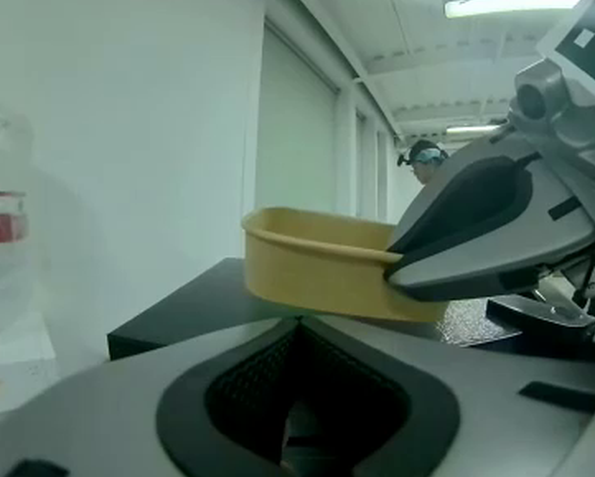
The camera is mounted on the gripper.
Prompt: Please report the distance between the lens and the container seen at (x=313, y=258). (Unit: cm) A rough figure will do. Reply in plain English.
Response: The estimated depth of the container seen at (x=313, y=258) from the camera is 14 cm.

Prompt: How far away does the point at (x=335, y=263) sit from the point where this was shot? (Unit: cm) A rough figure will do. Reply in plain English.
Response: The point at (x=335, y=263) lies at roughly 14 cm from the camera.

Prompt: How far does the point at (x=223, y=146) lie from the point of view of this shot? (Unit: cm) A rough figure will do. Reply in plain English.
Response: Along the camera's viewing axis, the point at (x=223, y=146) is 108 cm out.

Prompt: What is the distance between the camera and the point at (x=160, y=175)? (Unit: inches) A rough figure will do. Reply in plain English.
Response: From where the picture was taken, the point at (x=160, y=175) is about 33 in away.

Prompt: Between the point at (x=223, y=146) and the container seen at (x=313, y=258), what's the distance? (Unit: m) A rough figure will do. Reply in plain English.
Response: Between the point at (x=223, y=146) and the container seen at (x=313, y=258), the distance is 1.10 m.

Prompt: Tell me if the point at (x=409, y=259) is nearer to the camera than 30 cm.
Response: Yes.

